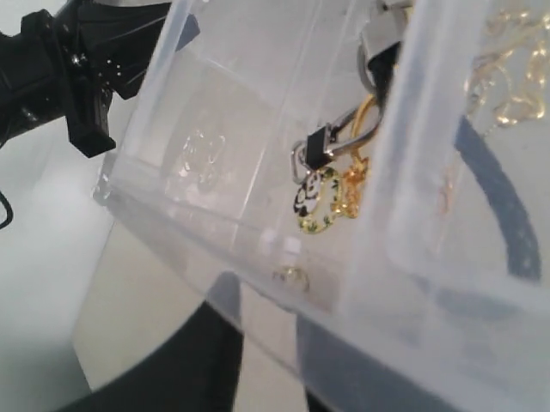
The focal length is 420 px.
As for point (116, 50) and point (81, 224), the farther away is point (81, 224).
In this image, the depth of point (100, 257) is roughly 889 mm.
Of the two, point (148, 45) and point (45, 269), the one nearest the camera is point (148, 45).
From the viewpoint of this photo, point (63, 261) is 838 mm away.
The camera depth at point (106, 359) is 713 mm.
The vector from point (63, 261) to point (116, 50) has a length of 671 mm.
The straight-line distance between point (148, 45) and point (106, 359) is 596 mm.
